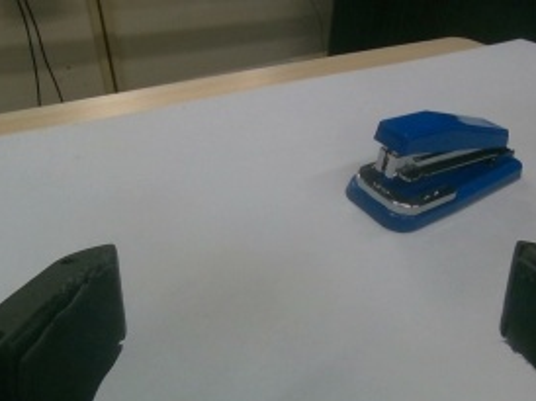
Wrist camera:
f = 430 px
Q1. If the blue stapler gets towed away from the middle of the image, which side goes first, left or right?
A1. Right

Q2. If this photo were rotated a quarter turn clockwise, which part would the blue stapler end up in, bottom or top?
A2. Bottom

